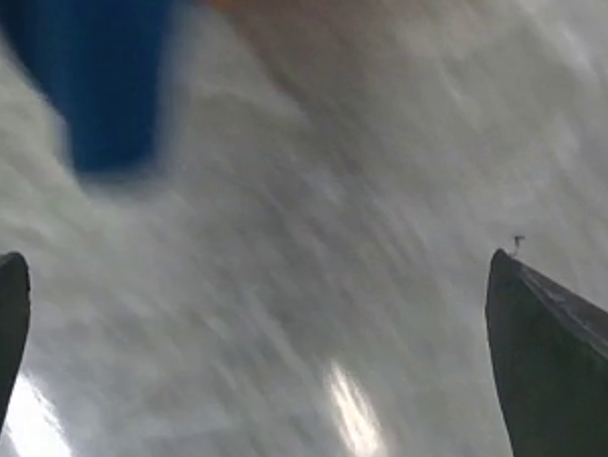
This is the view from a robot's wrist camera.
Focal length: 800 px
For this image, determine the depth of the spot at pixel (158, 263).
526 millimetres
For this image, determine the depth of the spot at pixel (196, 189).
553 millimetres
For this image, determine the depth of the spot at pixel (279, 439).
463 millimetres
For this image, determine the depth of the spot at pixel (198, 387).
482 millimetres
